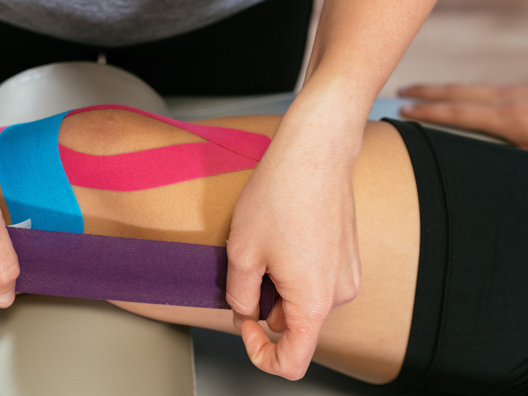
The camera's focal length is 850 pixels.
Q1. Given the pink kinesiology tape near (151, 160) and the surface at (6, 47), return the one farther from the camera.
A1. the surface at (6, 47)

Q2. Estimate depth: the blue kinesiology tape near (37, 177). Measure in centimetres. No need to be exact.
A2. ~67 centimetres

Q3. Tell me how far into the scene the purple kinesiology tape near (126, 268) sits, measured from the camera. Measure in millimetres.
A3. ~632 millimetres

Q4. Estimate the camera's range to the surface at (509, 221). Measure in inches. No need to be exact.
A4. ~27 inches

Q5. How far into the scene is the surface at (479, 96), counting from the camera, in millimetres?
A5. ~959 millimetres

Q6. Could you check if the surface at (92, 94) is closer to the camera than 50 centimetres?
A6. nope

